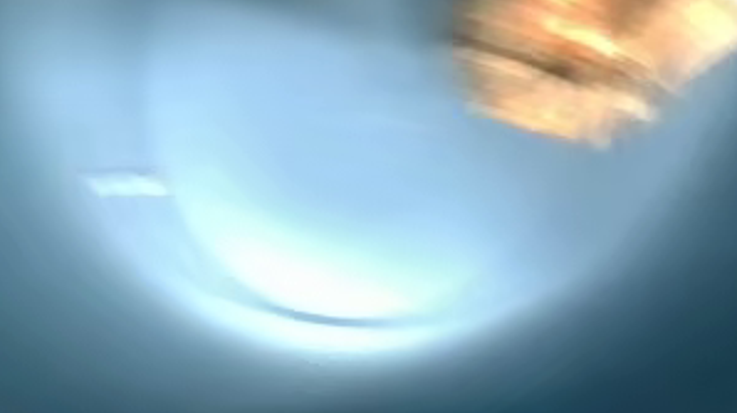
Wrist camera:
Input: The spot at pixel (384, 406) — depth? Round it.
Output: Approximately 19 cm
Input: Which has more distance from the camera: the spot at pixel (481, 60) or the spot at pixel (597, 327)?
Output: The spot at pixel (597, 327)
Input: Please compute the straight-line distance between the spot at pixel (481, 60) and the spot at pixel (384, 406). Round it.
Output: Approximately 8 cm
